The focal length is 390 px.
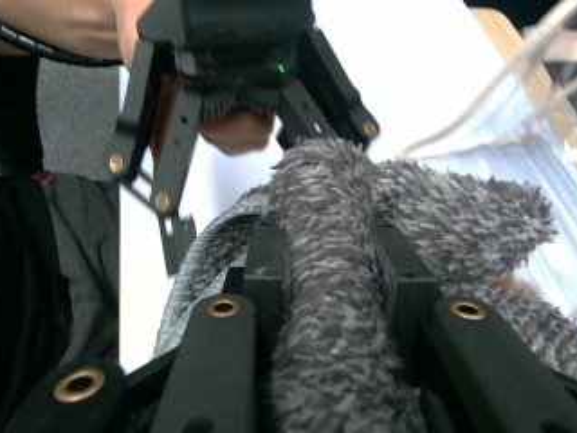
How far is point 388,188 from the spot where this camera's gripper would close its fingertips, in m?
0.031

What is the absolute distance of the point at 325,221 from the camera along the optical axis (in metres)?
0.088

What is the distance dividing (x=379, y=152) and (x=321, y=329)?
378mm

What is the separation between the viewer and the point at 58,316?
1.212ft

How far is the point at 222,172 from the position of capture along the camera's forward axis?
378 mm

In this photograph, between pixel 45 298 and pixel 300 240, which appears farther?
pixel 45 298

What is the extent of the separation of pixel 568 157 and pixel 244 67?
468 mm

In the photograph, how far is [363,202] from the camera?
0.103 metres

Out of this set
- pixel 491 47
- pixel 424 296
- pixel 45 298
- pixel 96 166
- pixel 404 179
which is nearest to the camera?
pixel 424 296

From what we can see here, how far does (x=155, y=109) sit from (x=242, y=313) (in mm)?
126

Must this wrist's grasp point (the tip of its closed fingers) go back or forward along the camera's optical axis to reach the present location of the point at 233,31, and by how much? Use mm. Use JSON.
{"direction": "forward", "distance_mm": 35}

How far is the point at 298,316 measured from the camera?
0.072m

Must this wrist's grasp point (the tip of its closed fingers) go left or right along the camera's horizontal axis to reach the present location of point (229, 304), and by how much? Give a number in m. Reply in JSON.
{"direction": "left", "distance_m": 0.018}

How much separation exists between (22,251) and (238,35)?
33.0 cm

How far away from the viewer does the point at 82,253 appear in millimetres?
408

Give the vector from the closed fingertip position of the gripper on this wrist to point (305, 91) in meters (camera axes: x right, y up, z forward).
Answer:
(0.000, 0.061, 0.058)

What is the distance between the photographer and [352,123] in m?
0.169

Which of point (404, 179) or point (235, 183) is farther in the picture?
point (235, 183)

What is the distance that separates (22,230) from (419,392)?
42.2cm

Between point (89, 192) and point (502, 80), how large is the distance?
1.451ft

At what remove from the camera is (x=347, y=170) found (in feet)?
0.372

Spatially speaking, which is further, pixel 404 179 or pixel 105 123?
pixel 105 123

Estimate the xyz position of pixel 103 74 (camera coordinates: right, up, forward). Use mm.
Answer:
(-626, 480, 1313)

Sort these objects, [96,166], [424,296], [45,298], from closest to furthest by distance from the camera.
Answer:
[424,296] → [45,298] → [96,166]

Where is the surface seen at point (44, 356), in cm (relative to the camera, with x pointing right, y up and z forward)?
(-21.8, -12.5, 34.5)

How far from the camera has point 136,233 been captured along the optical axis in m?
0.331

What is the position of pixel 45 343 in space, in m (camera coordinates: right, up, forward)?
(-0.218, -0.114, 0.346)
